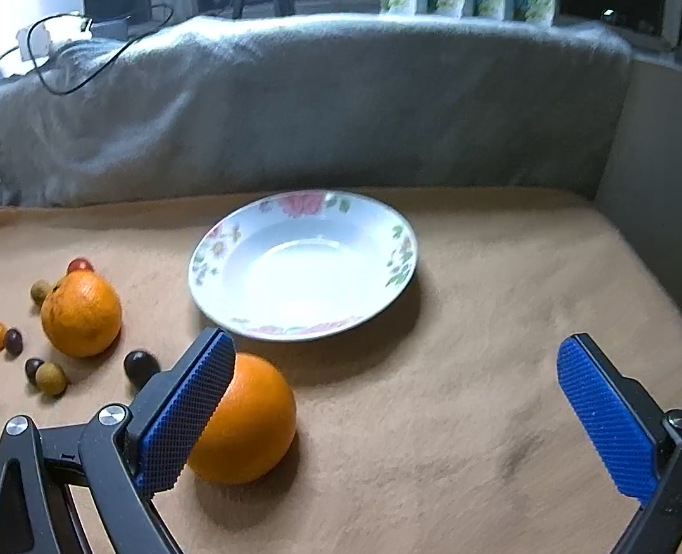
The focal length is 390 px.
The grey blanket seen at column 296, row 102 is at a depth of 33 cm.
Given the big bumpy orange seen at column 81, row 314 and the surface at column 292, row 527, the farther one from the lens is the big bumpy orange seen at column 81, row 314.
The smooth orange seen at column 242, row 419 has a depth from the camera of 17 cm.
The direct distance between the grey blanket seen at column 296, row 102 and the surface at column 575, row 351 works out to 32 cm.
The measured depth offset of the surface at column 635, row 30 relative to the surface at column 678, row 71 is 53 cm.
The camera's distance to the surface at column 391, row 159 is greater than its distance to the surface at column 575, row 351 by 28 cm.
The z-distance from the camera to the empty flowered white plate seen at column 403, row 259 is 29 cm.
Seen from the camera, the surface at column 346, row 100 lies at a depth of 33 cm.
